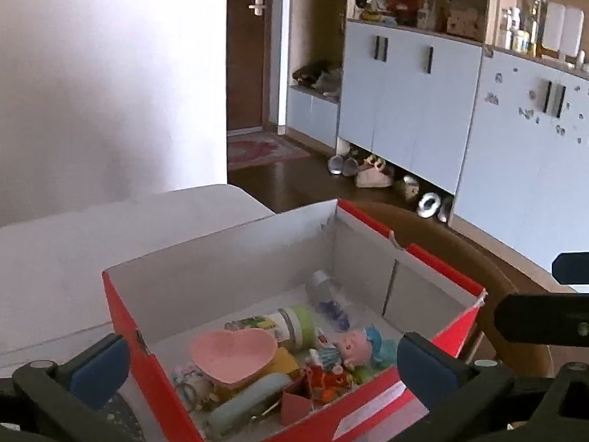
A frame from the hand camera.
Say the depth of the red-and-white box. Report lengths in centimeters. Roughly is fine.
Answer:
41cm, roughly.
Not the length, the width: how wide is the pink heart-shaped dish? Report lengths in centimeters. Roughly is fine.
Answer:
7cm
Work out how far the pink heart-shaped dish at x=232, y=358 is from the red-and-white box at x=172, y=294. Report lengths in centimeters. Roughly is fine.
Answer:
Roughly 10cm.
